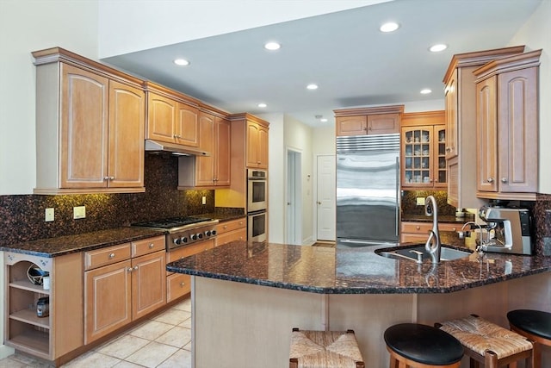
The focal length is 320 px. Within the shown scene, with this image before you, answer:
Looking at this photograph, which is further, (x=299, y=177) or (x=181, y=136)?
(x=299, y=177)

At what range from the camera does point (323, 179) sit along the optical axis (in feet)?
23.9

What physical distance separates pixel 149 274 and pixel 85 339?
73 cm

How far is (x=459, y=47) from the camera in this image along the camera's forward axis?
9.39ft

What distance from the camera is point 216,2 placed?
102 inches

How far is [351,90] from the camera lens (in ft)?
13.6

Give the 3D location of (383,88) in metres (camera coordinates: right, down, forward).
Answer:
(1.37, -1.21, 4.03)

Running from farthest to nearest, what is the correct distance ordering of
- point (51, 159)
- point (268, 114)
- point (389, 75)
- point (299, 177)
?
point (299, 177)
point (268, 114)
point (389, 75)
point (51, 159)

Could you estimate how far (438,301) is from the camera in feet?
6.15

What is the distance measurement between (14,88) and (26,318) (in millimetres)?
1803

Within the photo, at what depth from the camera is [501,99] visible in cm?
227

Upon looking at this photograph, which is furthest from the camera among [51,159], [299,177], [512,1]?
[299,177]

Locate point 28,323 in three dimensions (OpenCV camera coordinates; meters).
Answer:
(-1.98, 1.12, 2.55)

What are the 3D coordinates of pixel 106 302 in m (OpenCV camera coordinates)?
(-1.43, 1.00, 2.68)

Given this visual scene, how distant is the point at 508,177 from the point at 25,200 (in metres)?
3.71

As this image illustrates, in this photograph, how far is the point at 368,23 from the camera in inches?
95.2

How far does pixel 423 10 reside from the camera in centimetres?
224

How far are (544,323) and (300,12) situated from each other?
2.48m

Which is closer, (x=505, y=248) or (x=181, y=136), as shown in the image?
(x=505, y=248)

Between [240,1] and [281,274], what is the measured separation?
2.10 m

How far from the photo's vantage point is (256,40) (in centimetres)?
271

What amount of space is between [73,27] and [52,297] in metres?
2.35

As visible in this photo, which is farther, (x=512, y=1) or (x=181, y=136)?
(x=181, y=136)
